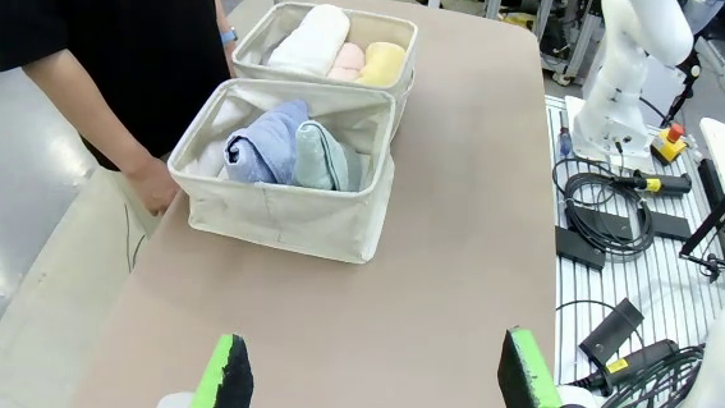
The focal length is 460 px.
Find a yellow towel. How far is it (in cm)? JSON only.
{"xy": [384, 56], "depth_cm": 79.3}
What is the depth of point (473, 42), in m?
1.025
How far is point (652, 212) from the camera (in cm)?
89.9
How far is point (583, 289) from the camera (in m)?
0.795
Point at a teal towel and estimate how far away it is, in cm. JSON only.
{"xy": [327, 165], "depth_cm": 54.4}
